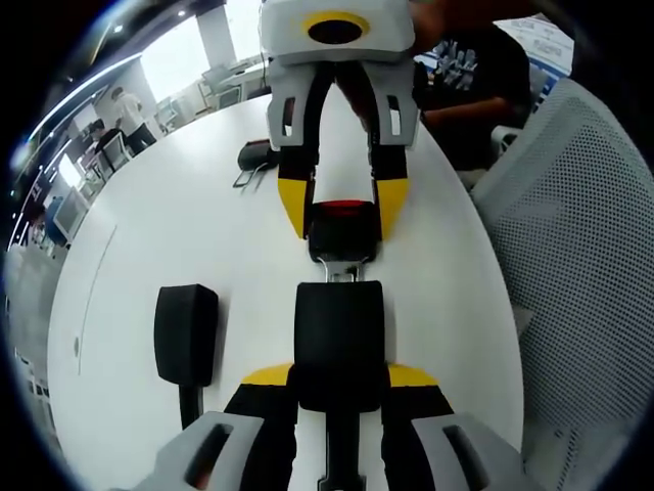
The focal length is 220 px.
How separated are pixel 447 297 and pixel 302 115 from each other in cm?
15.6

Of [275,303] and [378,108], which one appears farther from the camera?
[275,303]

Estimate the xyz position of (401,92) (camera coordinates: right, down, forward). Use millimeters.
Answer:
(39, -104, 101)

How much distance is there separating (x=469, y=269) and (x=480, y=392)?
0.303 ft

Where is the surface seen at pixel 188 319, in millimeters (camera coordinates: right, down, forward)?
(-101, 40, 117)

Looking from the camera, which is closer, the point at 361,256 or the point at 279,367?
the point at 279,367

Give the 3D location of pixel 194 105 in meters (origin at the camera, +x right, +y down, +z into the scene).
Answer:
(-2.620, -2.821, 2.527)

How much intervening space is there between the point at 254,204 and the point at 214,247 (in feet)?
0.194

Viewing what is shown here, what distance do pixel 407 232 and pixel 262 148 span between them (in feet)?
0.607

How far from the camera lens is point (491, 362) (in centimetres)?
11.0

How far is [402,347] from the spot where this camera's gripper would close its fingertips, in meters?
0.038

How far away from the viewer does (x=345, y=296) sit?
0.112 meters

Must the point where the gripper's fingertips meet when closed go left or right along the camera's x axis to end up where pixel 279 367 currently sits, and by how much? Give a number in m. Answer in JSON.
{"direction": "left", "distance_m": 0.032}

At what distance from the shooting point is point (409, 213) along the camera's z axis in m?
0.177

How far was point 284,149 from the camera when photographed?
0.126m

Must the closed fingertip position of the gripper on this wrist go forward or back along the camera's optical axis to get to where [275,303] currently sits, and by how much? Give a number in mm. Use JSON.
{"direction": "forward", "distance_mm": 32}

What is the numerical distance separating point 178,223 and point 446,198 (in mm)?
295

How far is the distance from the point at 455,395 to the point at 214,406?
165mm

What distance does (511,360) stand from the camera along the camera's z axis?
106 millimetres

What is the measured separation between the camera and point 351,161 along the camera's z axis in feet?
0.725

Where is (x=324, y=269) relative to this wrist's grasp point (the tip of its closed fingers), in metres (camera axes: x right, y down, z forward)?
(-0.014, -0.052, 0.042)

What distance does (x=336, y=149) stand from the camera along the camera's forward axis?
0.236 metres

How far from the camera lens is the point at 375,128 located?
0.118 m

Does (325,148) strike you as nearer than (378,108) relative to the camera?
No

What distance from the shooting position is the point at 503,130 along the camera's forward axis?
1.535ft

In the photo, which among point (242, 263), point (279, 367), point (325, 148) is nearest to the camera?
point (279, 367)

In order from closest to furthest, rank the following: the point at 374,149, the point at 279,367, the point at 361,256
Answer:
the point at 279,367
the point at 374,149
the point at 361,256
